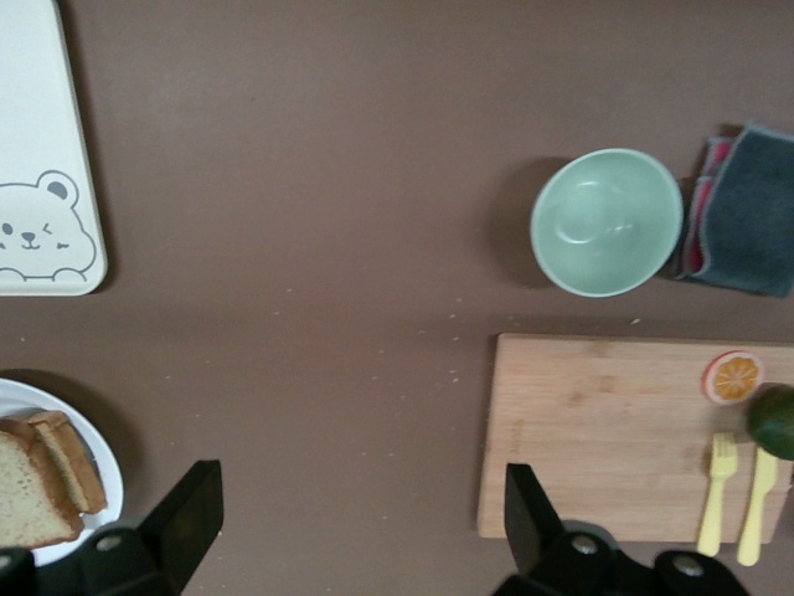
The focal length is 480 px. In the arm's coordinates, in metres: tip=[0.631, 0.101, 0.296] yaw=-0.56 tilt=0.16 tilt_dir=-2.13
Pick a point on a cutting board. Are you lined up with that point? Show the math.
Cutting board: pixel (613, 422)
Going straight down, the gripper lands at: (384, 275)
Gap right in the picture ≈ 0.230 m
Gap up in the picture ≈ -0.153 m
Picture right, in the arm's axes = (cos(yaw), sin(yaw)) = (cos(-0.56), sin(-0.56)) = (0.847, -0.531)
Picture up, in the arm's axes = (-sin(yaw), cos(yaw)) = (0.531, 0.847)
Move = gap right * picture right + gap up * picture up = 0.230 * (0.847, -0.531) + (-0.153) * (0.531, 0.847) = (0.114, -0.252) m
Target = tip + move = (0.631, 0.101) + (0.114, -0.252) = (0.745, -0.151) m
Length of the move = sqrt(0.114^2 + (-0.252)^2) = 0.277 m
Lined up (within 0.02 m)? 0.277 >= 0.02, so no
